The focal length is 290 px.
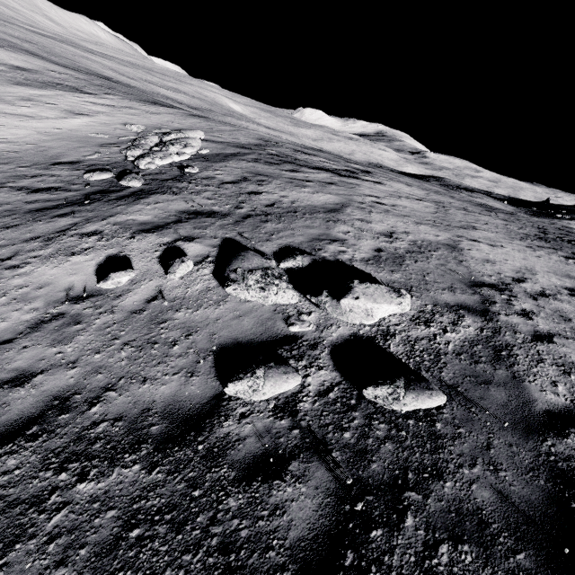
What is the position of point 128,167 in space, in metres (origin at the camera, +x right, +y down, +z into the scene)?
(-6.69, -5.06, 12.13)

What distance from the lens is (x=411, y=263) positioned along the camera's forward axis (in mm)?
7871

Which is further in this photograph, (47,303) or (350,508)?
(47,303)

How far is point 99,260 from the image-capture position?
6.87 meters

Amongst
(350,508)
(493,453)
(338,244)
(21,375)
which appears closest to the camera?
(350,508)

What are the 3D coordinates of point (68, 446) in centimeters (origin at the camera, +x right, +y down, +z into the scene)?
(-284, 207, 373)

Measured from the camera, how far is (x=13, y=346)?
5160 millimetres

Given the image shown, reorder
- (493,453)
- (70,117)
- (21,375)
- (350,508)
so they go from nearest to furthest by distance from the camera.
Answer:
(350,508) → (493,453) → (21,375) → (70,117)

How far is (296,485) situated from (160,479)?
1.61 meters

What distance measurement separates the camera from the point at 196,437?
3787mm

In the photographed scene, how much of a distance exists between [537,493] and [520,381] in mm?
1846

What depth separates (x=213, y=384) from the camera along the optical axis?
4395mm

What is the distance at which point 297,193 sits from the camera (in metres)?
11.2

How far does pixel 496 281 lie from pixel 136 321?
29.4ft

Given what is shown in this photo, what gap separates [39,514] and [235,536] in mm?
2195

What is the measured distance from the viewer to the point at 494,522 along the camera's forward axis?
3031mm

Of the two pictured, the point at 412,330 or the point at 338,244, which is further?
the point at 338,244

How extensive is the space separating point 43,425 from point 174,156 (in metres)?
11.2

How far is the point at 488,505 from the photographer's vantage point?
3162mm

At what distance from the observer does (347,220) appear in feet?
31.4

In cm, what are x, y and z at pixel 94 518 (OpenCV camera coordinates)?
(-208, 250, 311)

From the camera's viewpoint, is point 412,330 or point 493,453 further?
point 412,330

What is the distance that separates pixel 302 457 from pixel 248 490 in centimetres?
73
